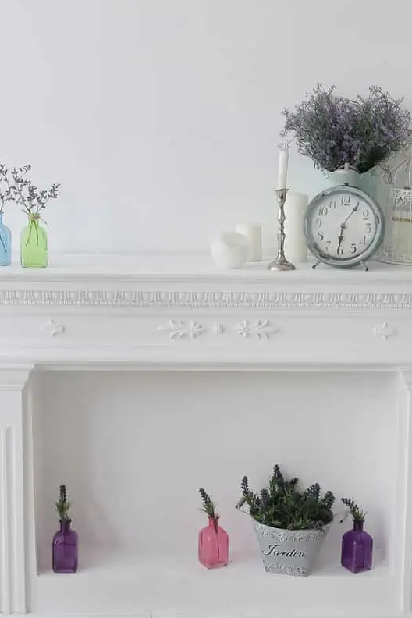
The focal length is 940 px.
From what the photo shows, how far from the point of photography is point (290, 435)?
2.48 meters

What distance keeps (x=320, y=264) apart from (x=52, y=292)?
64 cm

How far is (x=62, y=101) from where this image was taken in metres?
2.35

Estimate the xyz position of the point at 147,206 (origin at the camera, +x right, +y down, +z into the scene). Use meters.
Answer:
(-0.15, -0.26, 2.40)

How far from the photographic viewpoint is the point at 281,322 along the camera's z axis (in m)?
2.21

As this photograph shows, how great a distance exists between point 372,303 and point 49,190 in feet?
2.82

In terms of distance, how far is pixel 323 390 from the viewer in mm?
2451

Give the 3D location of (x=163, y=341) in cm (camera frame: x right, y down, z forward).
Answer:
(-10, 7, 221)

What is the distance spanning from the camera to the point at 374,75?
235 cm

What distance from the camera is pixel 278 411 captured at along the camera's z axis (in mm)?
2464

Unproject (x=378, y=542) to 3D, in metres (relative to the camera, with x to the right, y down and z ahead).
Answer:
(0.45, 0.60, 2.48)

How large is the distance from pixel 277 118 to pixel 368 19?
337 mm

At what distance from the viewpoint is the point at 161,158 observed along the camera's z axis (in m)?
2.38

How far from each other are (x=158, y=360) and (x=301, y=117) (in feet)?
2.23

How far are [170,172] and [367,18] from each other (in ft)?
2.06

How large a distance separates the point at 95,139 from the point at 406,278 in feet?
2.78

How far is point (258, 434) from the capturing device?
248cm

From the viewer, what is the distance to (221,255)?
2.22 meters
